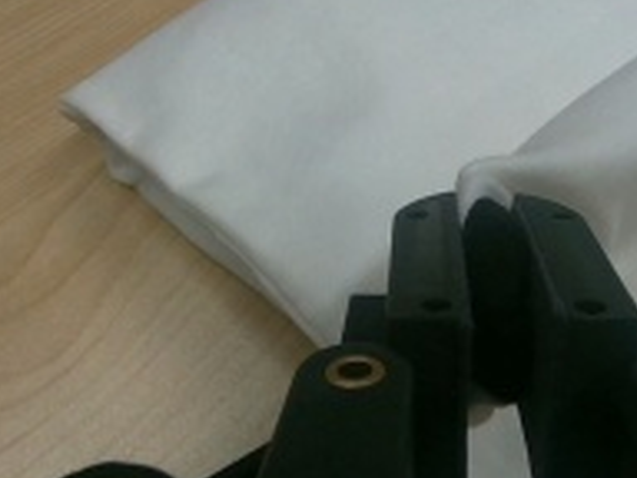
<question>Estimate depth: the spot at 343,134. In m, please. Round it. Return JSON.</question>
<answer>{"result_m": 0.17}</answer>
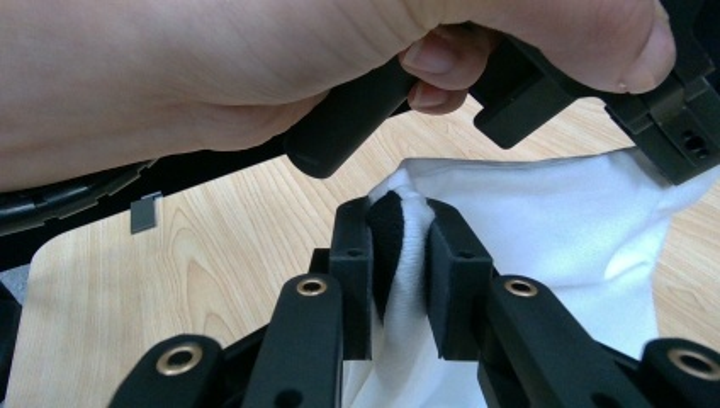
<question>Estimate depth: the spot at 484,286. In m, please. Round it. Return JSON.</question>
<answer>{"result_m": 0.09}</answer>
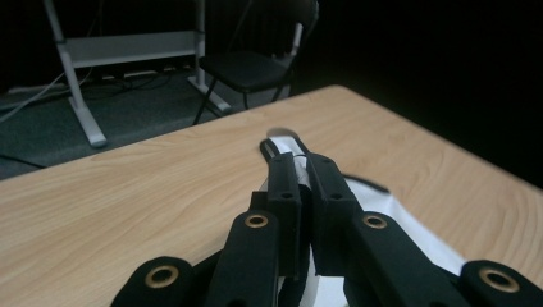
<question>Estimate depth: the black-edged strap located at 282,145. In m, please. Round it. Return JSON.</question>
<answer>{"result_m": 0.37}</answer>
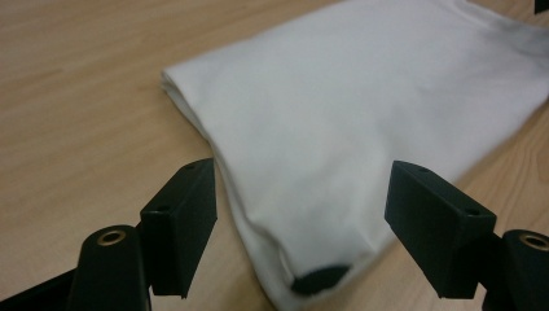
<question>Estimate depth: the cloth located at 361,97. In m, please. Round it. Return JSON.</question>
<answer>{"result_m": 0.20}</answer>
